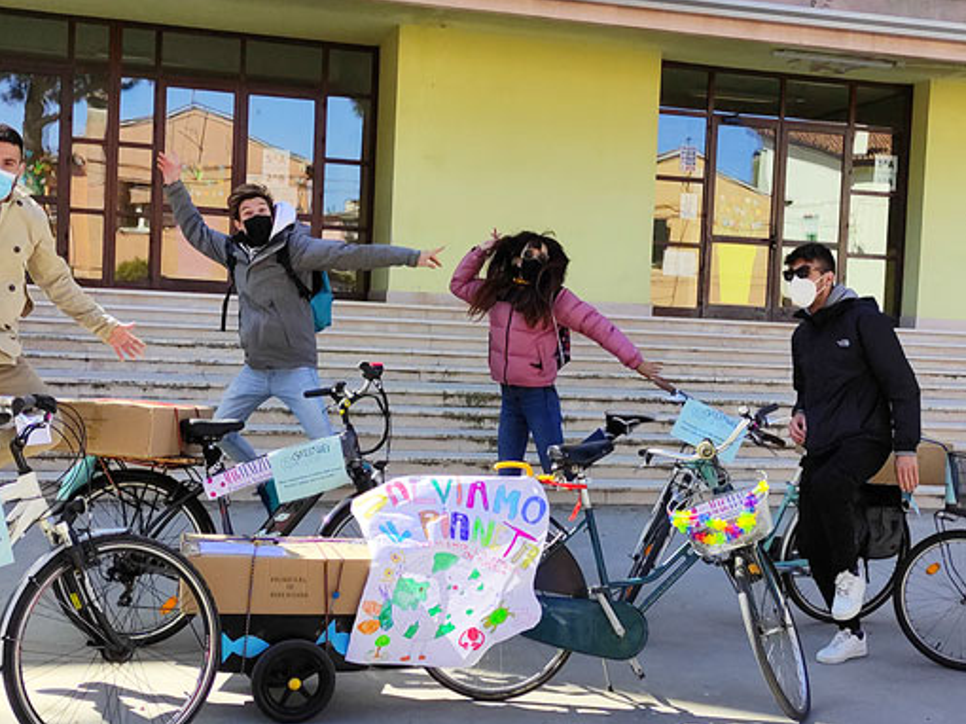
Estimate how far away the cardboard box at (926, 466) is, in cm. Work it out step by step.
Endpoints: (868, 482), (945, 481)
Real size ≈ 33.5 cm
Apparent size = √((945 − 868)² + (482 − 481)²) = 77 px
Focal length ≈ 1230 px
Depth = focal length × real size ÷ apparent size = 1230 × 33.5 ÷ 77 = 535.1 cm
